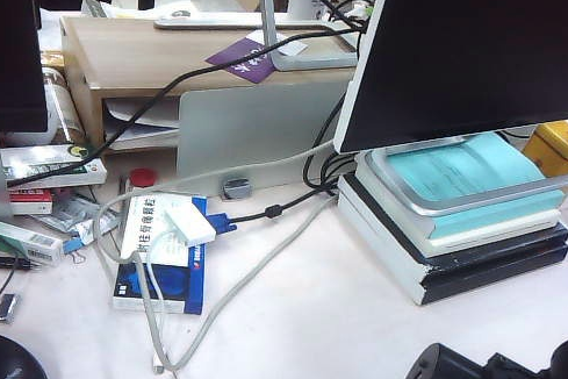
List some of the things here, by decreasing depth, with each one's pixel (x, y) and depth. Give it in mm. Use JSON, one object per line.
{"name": "wooden desk shelf", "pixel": [106, 58], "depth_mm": 695}
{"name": "small white box", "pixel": [191, 226], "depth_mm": 650}
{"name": "small white box", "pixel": [18, 163], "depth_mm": 630}
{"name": "blue and white box", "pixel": [179, 269], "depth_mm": 615}

